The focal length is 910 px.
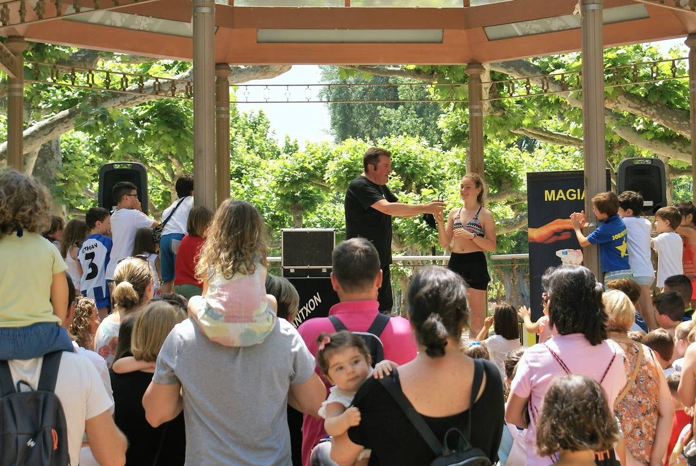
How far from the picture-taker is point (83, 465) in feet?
11.9

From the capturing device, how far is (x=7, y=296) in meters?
3.07

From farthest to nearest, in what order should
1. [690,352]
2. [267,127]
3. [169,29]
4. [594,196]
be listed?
[267,127], [169,29], [594,196], [690,352]

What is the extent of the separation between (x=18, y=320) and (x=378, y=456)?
4.25ft

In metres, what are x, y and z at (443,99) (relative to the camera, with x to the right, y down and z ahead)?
(1.54, -2.14, 14.53)

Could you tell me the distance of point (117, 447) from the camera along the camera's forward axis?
3.18m

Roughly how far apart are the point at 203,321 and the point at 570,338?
4.54 feet

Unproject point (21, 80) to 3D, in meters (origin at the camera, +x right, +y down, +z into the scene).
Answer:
(-3.79, -1.77, 10.51)

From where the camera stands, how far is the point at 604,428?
2.81m

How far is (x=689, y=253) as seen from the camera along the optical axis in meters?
8.41

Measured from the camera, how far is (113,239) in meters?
7.67

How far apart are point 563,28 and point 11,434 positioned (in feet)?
32.4

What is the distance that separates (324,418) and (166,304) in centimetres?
94

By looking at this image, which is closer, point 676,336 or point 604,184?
point 676,336

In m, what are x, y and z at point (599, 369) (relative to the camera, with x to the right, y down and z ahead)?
(0.94, 0.51, 3.39)

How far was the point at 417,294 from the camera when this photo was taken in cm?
295

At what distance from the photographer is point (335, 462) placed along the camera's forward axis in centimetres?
306

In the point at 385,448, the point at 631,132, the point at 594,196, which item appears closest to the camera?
the point at 385,448

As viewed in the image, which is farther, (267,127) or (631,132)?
(267,127)

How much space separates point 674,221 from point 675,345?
10.4ft

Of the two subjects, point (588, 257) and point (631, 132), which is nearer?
point (588, 257)

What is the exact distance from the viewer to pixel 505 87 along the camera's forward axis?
18077 mm

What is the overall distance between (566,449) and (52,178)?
733 inches
